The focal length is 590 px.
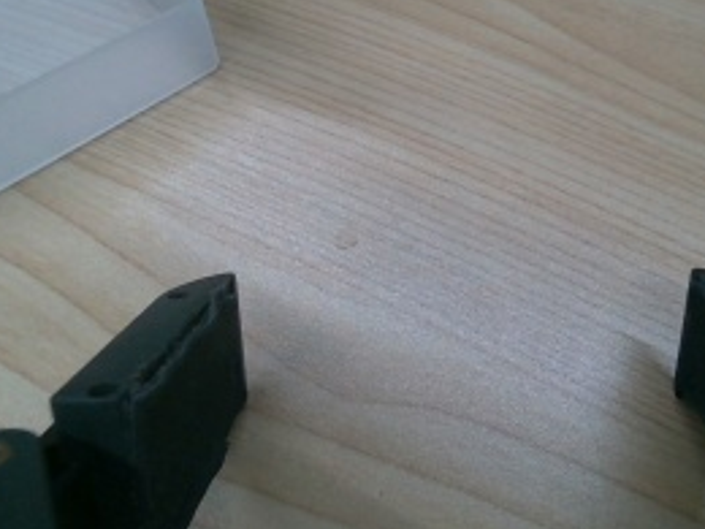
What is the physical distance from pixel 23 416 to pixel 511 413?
85mm

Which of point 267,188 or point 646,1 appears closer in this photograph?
point 267,188

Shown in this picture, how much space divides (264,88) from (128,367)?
9.3 cm

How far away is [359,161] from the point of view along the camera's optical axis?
129 mm

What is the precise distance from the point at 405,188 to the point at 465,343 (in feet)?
0.12

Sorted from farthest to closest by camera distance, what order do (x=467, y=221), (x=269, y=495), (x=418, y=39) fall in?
(x=418, y=39), (x=467, y=221), (x=269, y=495)

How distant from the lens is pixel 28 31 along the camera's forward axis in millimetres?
159

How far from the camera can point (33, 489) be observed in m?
0.06

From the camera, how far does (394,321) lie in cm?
11.0

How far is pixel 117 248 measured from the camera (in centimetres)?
12.3

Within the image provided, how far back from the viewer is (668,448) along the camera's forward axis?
0.311 feet

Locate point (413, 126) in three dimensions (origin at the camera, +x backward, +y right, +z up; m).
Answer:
(-0.133, 0.014, 0.031)

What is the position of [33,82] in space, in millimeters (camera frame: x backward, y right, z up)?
(-120, -61, 35)

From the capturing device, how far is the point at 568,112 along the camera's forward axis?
0.13 metres

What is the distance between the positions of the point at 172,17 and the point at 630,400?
12.1 centimetres

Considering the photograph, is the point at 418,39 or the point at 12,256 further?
the point at 418,39

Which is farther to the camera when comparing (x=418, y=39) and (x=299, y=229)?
(x=418, y=39)

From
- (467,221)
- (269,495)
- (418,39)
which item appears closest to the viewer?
(269,495)

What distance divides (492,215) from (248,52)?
7.4 centimetres

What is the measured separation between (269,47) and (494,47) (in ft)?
0.18

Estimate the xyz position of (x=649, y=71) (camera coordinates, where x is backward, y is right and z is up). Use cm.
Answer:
(-13.6, 7.2, 4.7)

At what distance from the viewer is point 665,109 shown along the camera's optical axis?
130 mm

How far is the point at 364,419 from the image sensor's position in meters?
0.10
